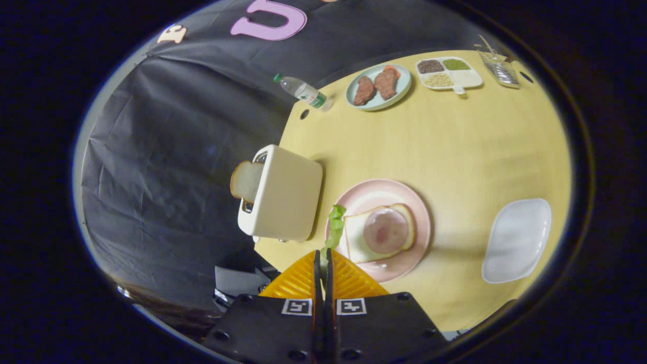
Q: Give the 3D distance separating the toaster at (286, 196) and the pink plate at (418, 211). Measure in centimetres. Reply in plain English.
A: I get 25.9 centimeters.
Q: For this image, determine the depth of the pink plate at (418, 211). Measure in centimetres. Reply in plain English.
A: It's roughly 23.8 centimeters from the lens.
Q: camera to the toaster at (286, 196) distance pls
Measure in centimetres. Reply in plain English.
A: Looks like 35.5 centimeters.
Q: What's the straight distance from the spot at pixel (323, 76) over to the spot at pixel (223, 278), in centimetres? Reply in plain English.
A: About 130.9 centimeters.
Q: The spot at pixel (444, 122) is how far from the camera, in centimetres? Reply in plain English.
A: 25.2 centimeters.
Q: What is the true 3D distance from the spot at pixel (395, 281) to the spot at pixel (257, 189), in centimetres? Reply in plain English.
A: Around 34.0 centimeters.
Q: Next, the distance between the spot at pixel (443, 247) and the spot at pixel (446, 124). Measure in centimetres. Reply in plain English.
A: approx 25.6 centimeters
